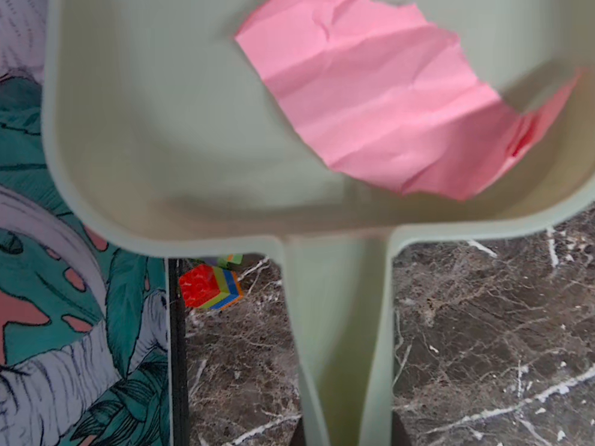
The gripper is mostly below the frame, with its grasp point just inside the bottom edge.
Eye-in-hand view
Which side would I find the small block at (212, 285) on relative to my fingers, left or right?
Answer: left
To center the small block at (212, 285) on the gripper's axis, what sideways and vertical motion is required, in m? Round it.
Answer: left: 0.14 metres / down: 0.18 metres
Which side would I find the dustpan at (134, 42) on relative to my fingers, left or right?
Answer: left
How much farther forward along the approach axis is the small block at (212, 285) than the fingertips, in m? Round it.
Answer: 0.29 metres
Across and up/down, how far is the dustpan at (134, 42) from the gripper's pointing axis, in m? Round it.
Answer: left: 0.06 metres / up: 0.08 metres
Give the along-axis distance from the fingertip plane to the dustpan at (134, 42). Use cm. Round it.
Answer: 5 centimetres
